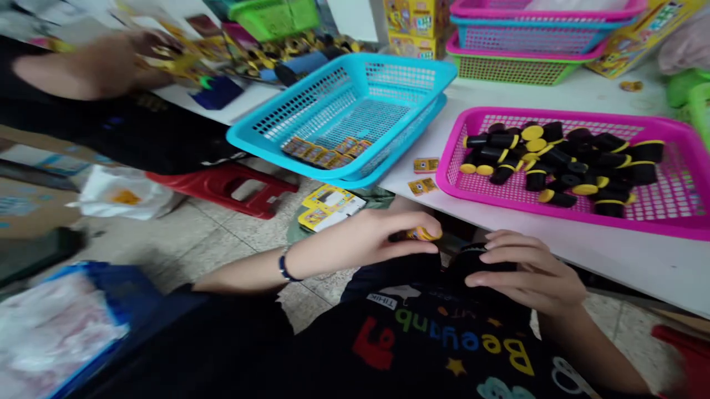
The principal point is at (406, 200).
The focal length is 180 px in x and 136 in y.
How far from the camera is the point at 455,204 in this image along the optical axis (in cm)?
33.6

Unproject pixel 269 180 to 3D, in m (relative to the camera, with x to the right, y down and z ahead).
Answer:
(-0.901, -0.170, 1.154)

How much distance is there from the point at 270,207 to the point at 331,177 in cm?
138.5

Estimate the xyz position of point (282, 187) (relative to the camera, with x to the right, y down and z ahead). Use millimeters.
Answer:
(-881, -121, 1250)

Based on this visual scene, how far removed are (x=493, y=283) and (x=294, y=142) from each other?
420 millimetres

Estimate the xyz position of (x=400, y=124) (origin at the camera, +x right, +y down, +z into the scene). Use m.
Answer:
(-0.008, -0.136, 0.242)

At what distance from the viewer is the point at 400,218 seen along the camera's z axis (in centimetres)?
16.0

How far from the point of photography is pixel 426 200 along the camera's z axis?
346 mm

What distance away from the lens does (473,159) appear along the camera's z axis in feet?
1.157

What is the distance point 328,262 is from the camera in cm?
16.0

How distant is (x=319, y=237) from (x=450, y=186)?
0.191m

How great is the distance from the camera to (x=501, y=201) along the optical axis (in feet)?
0.790

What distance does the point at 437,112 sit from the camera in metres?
0.358

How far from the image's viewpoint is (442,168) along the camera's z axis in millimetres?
275

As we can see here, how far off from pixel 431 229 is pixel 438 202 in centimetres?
17.3

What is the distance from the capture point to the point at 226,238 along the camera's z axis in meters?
1.244

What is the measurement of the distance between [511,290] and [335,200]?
81.9 centimetres
